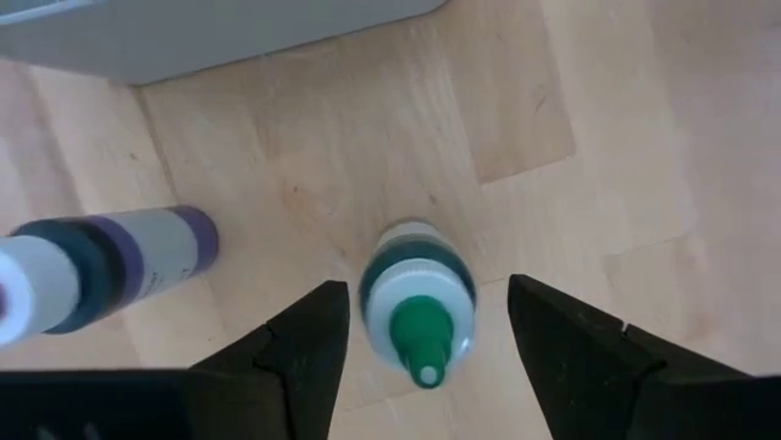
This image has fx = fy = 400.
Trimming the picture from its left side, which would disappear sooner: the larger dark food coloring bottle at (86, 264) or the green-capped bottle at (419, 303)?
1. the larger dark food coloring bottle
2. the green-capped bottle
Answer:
1.
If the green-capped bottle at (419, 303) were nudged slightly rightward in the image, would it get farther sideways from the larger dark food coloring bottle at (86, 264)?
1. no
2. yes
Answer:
2.
